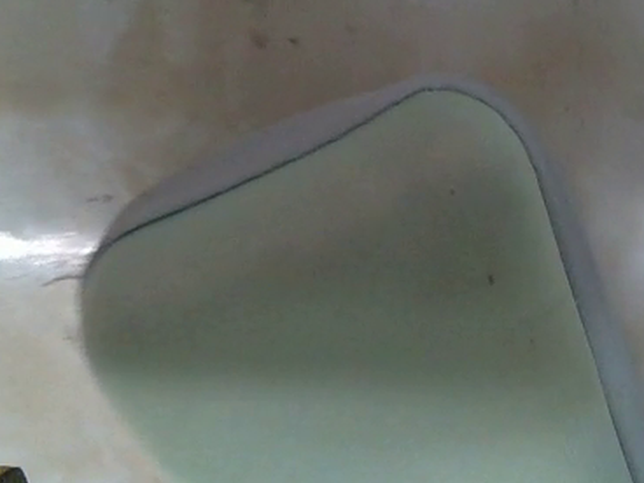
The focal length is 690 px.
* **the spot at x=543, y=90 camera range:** 12.4 cm
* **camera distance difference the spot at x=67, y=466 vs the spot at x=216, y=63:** 3.4 cm
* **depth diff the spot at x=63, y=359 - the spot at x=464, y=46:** 2.4 cm
